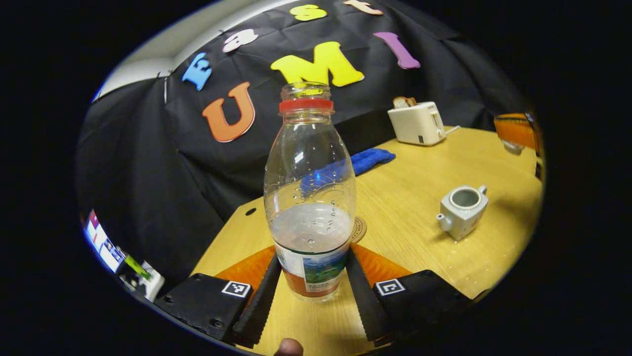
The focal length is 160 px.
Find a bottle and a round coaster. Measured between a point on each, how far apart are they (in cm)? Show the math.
Bottle: pixel (310, 176), depth ~ 8.4 cm
Round coaster: pixel (358, 233), depth ~ 23.9 cm
Gap across the image ~ 12.4 cm
Depth gap = 23.9 - 8.4 = 15.5 cm
Distance = sqrt(gap across the image**2 + depth gap**2) = sqrt(12.4**2 + 15.5**2) = 19.8 cm
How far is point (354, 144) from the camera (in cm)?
61.8
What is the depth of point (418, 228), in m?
0.189
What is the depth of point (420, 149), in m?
0.430
